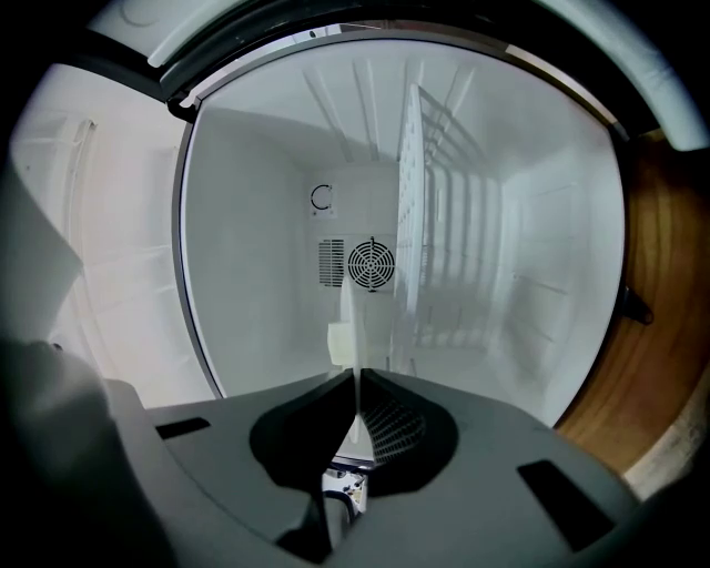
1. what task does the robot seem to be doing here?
reaching into an open fridge or freezer
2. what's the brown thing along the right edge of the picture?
It's a brown surface with a wood-grain look.
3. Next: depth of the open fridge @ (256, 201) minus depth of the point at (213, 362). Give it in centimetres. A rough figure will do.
The gap is 5 cm.
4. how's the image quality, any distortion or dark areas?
Strong fisheye distortion with black corners, and the picture is a bit soft.
